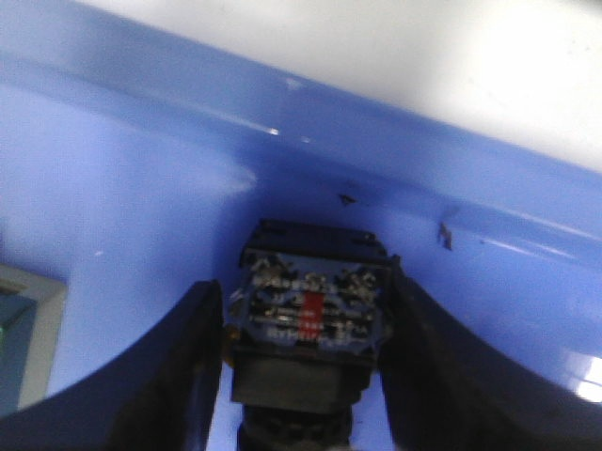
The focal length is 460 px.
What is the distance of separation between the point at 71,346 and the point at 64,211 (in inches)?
1.62

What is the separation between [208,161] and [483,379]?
86mm

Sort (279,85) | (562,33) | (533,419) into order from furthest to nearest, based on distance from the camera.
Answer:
1. (562,33)
2. (279,85)
3. (533,419)

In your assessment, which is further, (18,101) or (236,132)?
(18,101)

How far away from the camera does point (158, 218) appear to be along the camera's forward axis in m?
0.130

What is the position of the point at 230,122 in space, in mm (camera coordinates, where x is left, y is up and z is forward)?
(15, 18, 99)

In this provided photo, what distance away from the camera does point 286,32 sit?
124 millimetres

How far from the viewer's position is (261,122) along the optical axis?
3.85 inches

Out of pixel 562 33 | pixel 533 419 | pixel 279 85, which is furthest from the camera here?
pixel 562 33

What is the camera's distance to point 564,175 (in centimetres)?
9.8

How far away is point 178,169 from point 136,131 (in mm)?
15

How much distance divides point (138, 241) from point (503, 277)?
105 mm

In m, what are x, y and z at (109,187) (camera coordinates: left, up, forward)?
(0.054, 0.005, 0.129)

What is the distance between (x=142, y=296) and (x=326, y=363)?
0.061 meters

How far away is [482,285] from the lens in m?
0.133

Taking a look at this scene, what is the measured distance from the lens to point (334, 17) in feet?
0.403

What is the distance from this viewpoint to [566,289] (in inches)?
5.23

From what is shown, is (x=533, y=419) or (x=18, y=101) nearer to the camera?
(x=533, y=419)

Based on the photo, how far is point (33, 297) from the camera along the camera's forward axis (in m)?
0.123

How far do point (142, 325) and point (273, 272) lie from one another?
0.056 meters

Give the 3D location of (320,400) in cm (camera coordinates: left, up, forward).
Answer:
(-0.4, -4.5, 10.7)

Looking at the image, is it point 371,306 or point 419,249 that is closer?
point 371,306

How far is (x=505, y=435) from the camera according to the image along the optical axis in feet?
0.203
